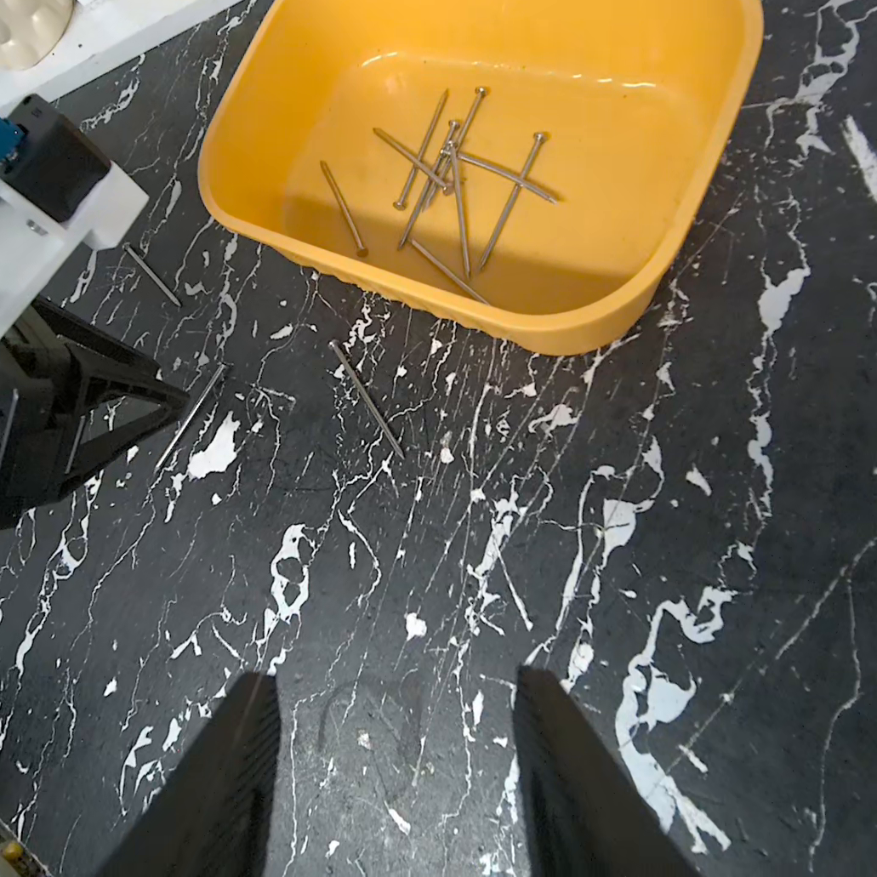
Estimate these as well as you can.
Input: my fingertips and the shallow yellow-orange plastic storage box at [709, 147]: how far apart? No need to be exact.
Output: 20 cm
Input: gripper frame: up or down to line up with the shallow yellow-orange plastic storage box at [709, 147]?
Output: up
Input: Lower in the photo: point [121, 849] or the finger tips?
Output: point [121, 849]
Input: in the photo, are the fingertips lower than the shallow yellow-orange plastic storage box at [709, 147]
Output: yes
